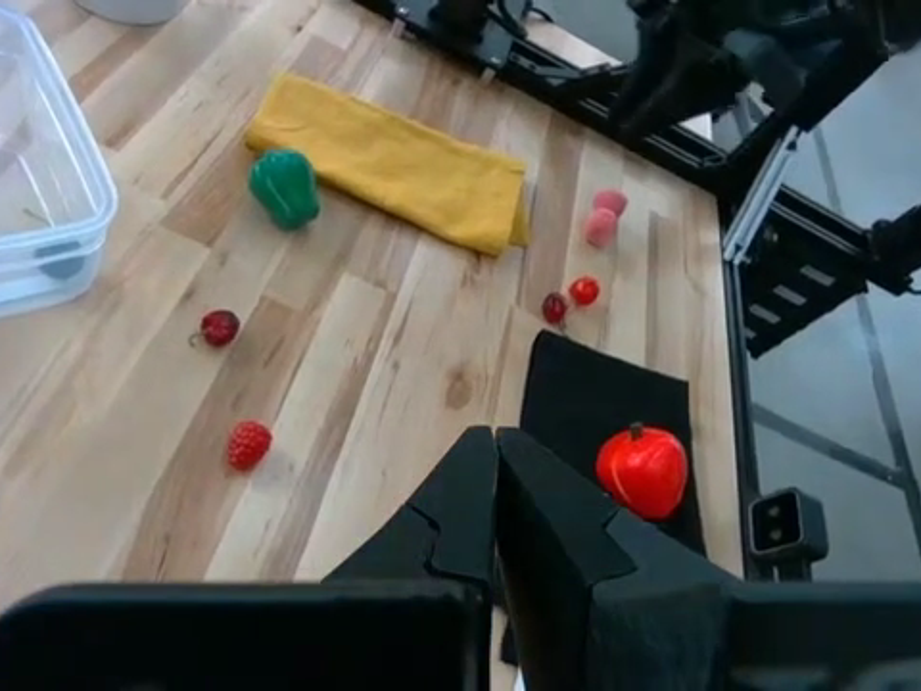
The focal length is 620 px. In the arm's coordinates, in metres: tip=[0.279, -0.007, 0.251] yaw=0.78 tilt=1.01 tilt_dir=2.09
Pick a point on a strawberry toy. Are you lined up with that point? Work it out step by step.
Strawberry toy: pixel (248, 444)
Going straight down, the gripper lands at: (267, 667)
Error right in the picture ~ -0.032 m
Error up in the picture ~ 0.110 m
Picture right, in the arm's axes = (cos(yaw), sin(yaw)) = (cos(0.78), sin(0.78)) = (0.711, 0.703)
Picture up, in the arm's axes = (-sin(yaw), cos(yaw)) = (-0.703, 0.711)
Move = error right * picture right + error up * picture up = -0.032 * (0.711, 0.703) + 0.110 * (-0.703, 0.711) = (-0.100, 0.056) m
New position = tip + move = (0.279, -0.007) + (-0.100, 0.056) = (0.179, 0.049) m
Distance to move = sqrt((-0.100)**2 + 0.056**2) = 0.115 m
Lined up (within 0.02 m)? 0.115 >= 0.02, so no
